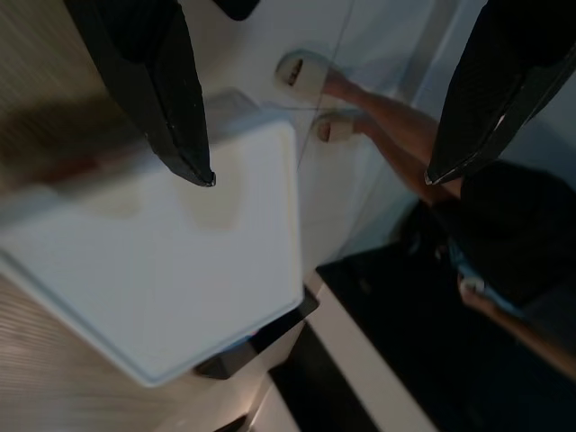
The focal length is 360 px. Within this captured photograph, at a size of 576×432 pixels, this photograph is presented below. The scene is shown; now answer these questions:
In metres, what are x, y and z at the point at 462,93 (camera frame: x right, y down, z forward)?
(0.042, -0.032, 0.086)

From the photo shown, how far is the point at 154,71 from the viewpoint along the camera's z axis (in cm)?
6.8

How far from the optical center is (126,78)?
0.224 ft

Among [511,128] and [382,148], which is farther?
[382,148]

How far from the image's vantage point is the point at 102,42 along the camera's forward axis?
6.2 cm

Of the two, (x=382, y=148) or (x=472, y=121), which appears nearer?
(x=472, y=121)

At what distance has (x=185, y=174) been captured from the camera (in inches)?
3.95

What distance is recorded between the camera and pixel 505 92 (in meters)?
0.072

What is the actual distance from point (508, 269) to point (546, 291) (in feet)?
0.317

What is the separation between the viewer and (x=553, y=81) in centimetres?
6.8

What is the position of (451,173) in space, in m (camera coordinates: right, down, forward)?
(0.046, -0.014, 0.101)

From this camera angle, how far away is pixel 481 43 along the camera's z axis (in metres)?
0.078

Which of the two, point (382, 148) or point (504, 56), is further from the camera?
point (382, 148)

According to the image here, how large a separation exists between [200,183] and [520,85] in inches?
3.23

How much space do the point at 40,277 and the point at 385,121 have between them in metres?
0.994

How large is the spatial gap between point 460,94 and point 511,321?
1147 millimetres

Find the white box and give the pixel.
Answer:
(170, 270)

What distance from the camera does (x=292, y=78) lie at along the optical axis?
1.055 meters
